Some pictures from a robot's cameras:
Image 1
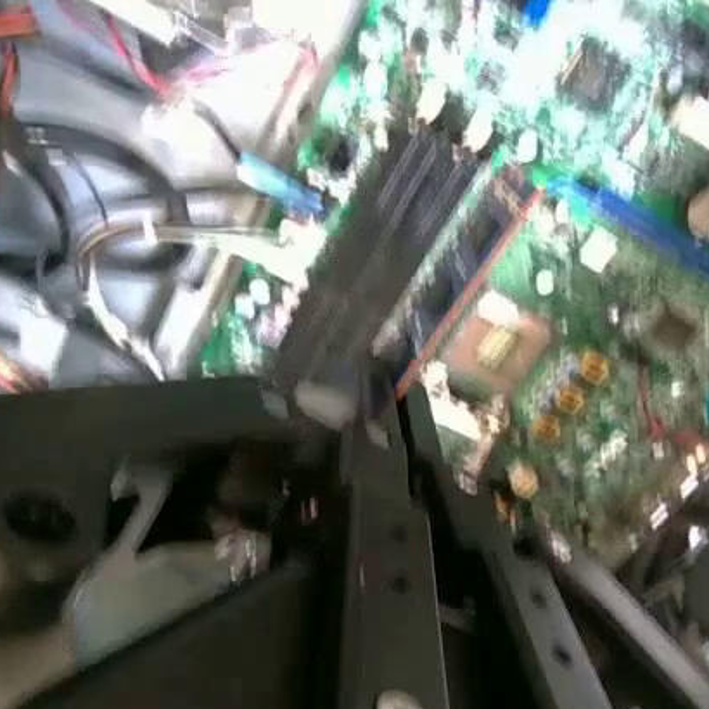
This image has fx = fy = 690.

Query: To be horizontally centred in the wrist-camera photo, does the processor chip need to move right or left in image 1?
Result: Left.
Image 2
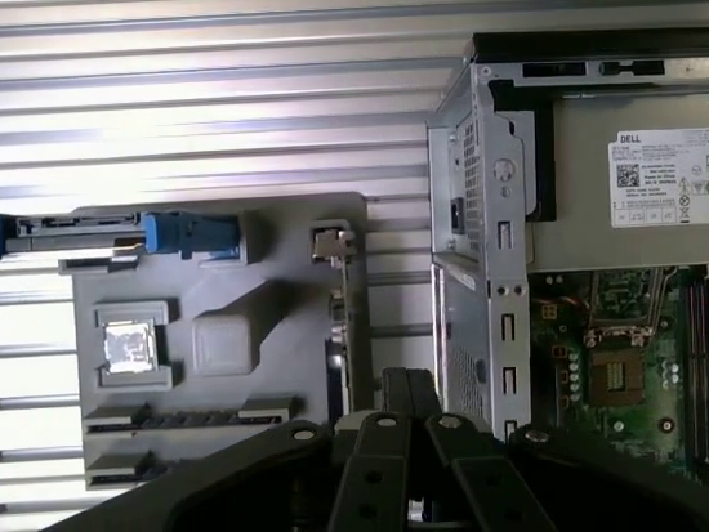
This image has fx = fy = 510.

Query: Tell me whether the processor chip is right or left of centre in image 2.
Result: Left.
